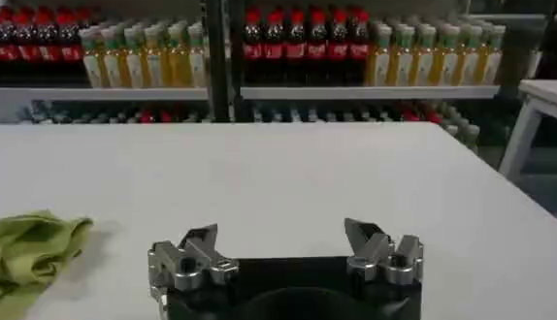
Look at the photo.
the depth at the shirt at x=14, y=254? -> 29.4cm
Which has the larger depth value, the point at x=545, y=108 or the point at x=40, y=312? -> The point at x=545, y=108
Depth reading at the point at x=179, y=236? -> 35.0cm
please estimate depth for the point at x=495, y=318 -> 26.3cm
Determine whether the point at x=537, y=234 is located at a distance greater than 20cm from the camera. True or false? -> True
